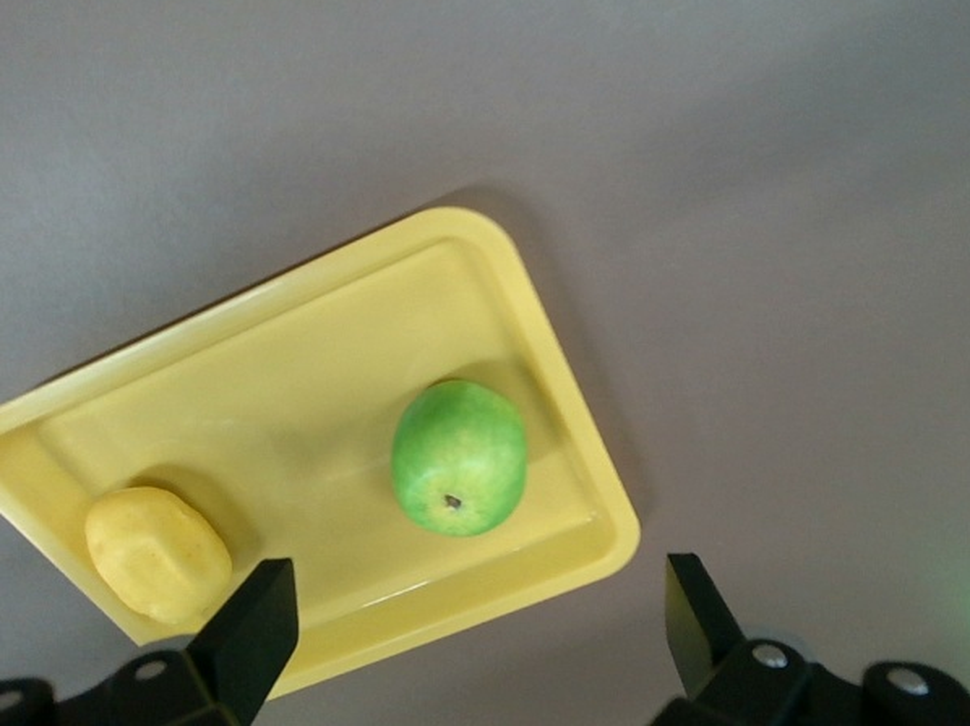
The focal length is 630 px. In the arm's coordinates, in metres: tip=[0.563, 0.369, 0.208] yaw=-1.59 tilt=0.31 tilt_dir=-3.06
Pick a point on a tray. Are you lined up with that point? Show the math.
Tray: pixel (257, 409)
Spot straight below the gripper: (487, 295)
Error right in the picture ≈ -0.140 m
Error up in the picture ≈ -0.069 m
Picture right, in the arm's axes = (cos(yaw), sin(yaw)) = (cos(-1.59), sin(-1.59)) = (-0.019, -1.000)
Picture up, in the arm's axes = (-sin(yaw), cos(yaw)) = (1.000, -0.019)
Move = error right × picture right + error up × picture up = -0.140 × (-0.019, -1.000) + (-0.069) × (1.000, -0.019) = (-0.066, 0.141) m
Target = tip + move = (0.563, 0.369) + (-0.066, 0.141) = (0.497, 0.510) m
Length of the move = √((-0.066)² + 0.141²) = 0.156 m
Lined up (within 0.02 m)? 0.156 ≥ 0.02, so no
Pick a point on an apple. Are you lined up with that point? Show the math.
Apple: pixel (459, 443)
Spot straight below the gripper: (487, 295)
Error right in the picture ≈ -0.016 m
Error up in the picture ≈ -0.058 m
Picture right, in the arm's axes = (cos(yaw), sin(yaw)) = (cos(-1.59), sin(-1.59)) = (-0.019, -1.000)
Picture up, in the arm's axes = (-sin(yaw), cos(yaw)) = (1.000, -0.019)
Move = error right × picture right + error up × picture up = -0.016 × (-0.019, -1.000) + (-0.058) × (1.000, -0.019) = (-0.058, 0.017) m
Target = tip + move = (0.563, 0.369) + (-0.058, 0.017) = (0.505, 0.386) m
Length of the move = √((-0.058)² + 0.017²) = 0.060 m
Lined up (within 0.02 m)? 0.060 ≥ 0.02, so no
